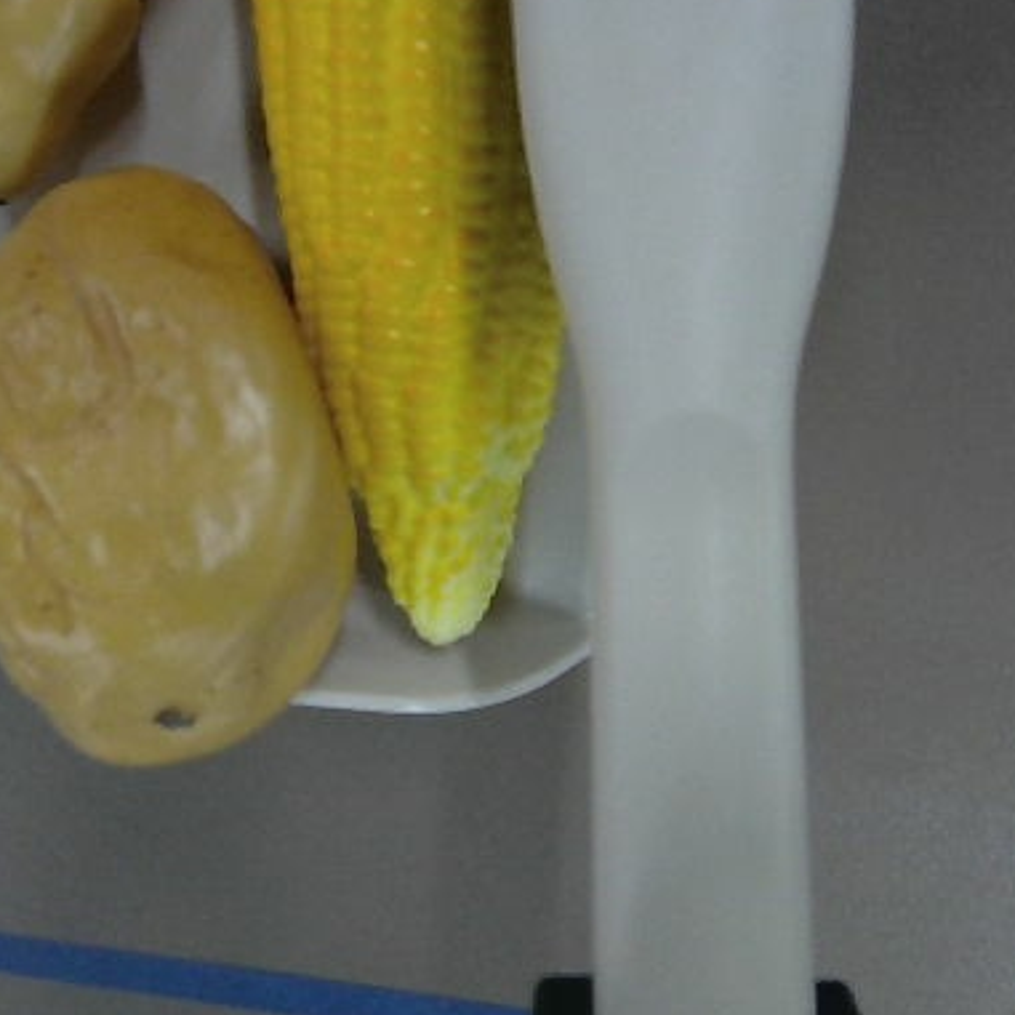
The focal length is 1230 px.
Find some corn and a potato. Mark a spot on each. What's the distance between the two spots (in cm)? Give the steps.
Corn: pixel (430, 307), depth ~ 17.9 cm
Potato: pixel (155, 520), depth ~ 16.8 cm
Difference across the image ~ 4.7 cm
Depth difference = 17.9 - 16.8 = 1.1 cm
Distance = sqrt(difference across the image**2 + depth difference**2) = sqrt(4.7**2 + 1.1**2) = 4.8 cm
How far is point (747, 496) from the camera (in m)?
0.127
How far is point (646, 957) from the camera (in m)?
0.125
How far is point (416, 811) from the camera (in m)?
0.255
